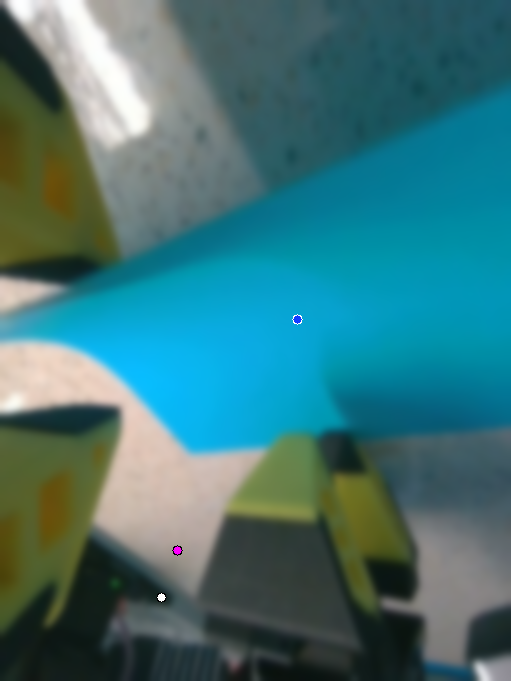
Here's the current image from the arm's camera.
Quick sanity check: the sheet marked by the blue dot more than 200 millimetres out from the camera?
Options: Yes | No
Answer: No
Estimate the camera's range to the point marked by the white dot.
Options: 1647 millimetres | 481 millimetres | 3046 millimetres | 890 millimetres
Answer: 481 millimetres
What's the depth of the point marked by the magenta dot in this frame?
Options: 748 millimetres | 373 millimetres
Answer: 373 millimetres
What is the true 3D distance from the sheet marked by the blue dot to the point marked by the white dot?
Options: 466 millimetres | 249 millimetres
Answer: 466 millimetres
